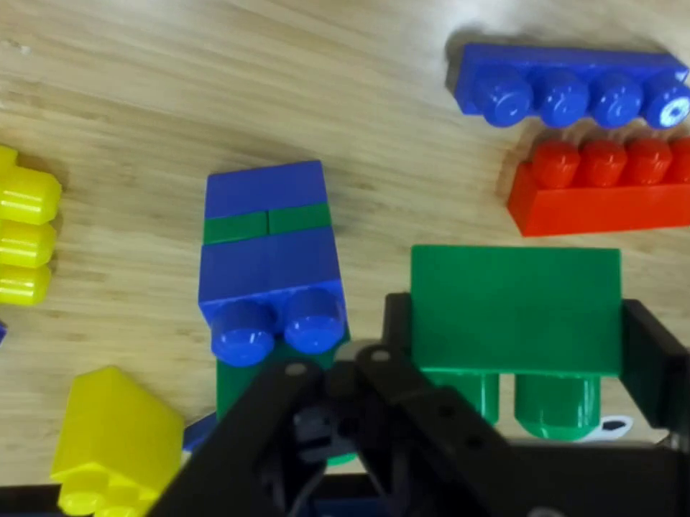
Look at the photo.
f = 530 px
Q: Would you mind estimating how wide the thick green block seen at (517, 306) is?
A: 3.6cm
